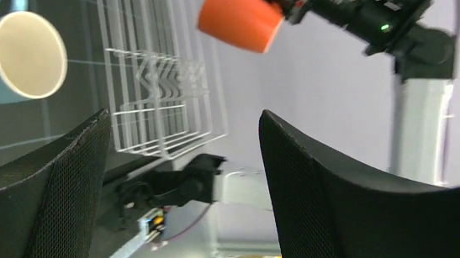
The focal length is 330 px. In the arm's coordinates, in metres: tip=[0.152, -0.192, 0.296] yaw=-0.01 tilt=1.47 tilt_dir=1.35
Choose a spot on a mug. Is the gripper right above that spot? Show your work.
Mug: at (8, 59)
Where the gripper would land: left of the image
Gap right in the image ≈ 0.072 m
Gap up in the image ≈ 0.133 m
Image right, in the arm's axes = (cos(yaw), sin(yaw)) = (cos(-0.01), sin(-0.01)) = (1.000, -0.010)
Image up, in the arm's axes = (-sin(yaw), cos(yaw)) = (0.010, 1.000)
Move = gap right · image right + gap up · image up = 0.072 · (1.000, -0.010) + 0.133 · (0.010, 1.000) = (0.073, 0.132) m
Target = tip + move = (0.152, -0.192) + (0.073, 0.132) = (0.225, -0.060) m
Length of the move = √(0.073² + 0.132²) = 0.151 m
Lined up (within 0.02 m)? 0.151 ≥ 0.02, so no
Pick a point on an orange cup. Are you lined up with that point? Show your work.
Orange cup: at (236, 16)
Where the gripper would land: left of the image
Gap right in the image ≈ 0.209 m
Gap up in the image ≈ 0.214 m
Image right, in the arm's axes = (cos(yaw), sin(yaw)) = (cos(-0.01), sin(-0.01)) = (1.000, -0.010)
Image up, in the arm's axes = (-sin(yaw), cos(yaw)) = (0.010, 1.000)
Move = gap right · image right + gap up · image up = 0.209 · (1.000, -0.010) + 0.214 · (0.010, 1.000) = (0.211, 0.212) m
Target = tip + move = (0.152, -0.192) + (0.211, 0.212) = (0.363, 0.020) m
Length of the move = √(0.211² + 0.212²) = 0.299 m
Lined up (within 0.02 m)? 0.299 ≥ 0.02, so no
